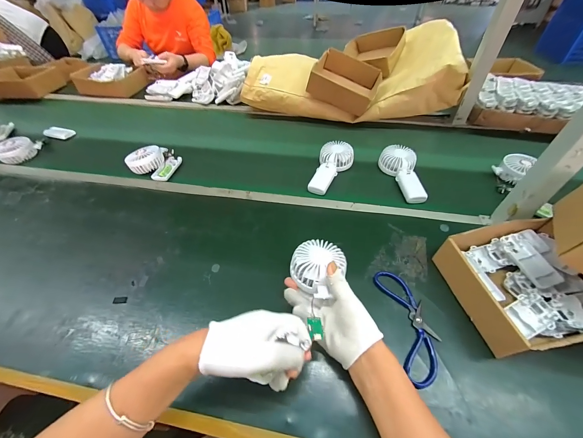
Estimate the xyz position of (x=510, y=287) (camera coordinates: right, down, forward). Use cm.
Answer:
(36.2, 11.2, 41.8)

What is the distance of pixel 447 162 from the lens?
29.58 inches

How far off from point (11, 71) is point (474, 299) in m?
1.725

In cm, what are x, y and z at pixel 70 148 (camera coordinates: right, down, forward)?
(-69.7, -22.3, 79.7)

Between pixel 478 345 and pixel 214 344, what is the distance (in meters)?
0.383

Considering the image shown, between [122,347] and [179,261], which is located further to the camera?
[179,261]

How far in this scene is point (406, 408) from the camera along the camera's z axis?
28.4cm

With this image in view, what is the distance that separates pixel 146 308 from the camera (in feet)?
1.414

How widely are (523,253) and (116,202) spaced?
0.832m

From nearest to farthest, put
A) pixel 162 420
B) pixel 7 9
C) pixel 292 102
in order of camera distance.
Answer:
pixel 162 420, pixel 292 102, pixel 7 9

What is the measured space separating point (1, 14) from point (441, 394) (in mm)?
2281

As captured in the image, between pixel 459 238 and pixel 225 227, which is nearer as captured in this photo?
pixel 459 238

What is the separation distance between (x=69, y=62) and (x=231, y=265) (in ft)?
4.572

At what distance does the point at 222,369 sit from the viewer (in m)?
0.270

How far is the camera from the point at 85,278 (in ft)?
1.535

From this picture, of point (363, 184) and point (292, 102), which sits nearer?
point (363, 184)

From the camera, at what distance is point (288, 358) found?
0.290 metres

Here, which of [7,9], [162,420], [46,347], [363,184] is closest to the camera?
[162,420]

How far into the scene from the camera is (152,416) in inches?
10.78

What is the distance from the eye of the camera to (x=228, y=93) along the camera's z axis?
897mm

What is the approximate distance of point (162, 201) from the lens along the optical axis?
58.9 cm

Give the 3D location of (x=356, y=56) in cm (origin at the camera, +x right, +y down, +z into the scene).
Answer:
(26.6, -66.6, 103.5)

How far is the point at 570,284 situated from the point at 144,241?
75.2 cm
